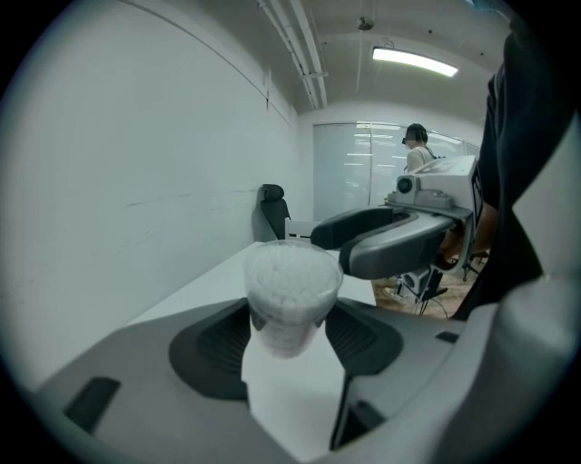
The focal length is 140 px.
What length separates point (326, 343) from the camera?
0.232 meters

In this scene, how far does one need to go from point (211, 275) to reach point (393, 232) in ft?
1.841

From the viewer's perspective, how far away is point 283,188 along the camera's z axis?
1.829 meters

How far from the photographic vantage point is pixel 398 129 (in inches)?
69.93

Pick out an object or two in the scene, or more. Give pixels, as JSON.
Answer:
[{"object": "cotton swab container", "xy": [291, 288]}]

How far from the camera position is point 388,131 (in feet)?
6.097

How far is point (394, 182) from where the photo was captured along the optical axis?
208.7 cm

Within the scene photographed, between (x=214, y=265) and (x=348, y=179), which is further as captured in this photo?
(x=348, y=179)

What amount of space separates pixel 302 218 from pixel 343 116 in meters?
2.189

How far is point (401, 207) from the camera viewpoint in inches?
4.81

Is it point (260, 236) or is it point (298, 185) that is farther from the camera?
point (298, 185)

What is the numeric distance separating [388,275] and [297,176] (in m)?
2.530

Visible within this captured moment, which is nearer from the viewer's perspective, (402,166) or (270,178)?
(270,178)

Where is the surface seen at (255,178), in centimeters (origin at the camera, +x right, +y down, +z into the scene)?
(-30.9, -49.6, 118.5)

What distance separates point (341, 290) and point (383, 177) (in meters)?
2.636

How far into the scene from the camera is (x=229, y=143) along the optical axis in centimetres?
82.6

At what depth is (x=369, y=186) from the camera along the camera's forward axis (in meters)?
2.257

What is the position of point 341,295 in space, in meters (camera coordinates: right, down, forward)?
(0.153, 0.187, 0.364)
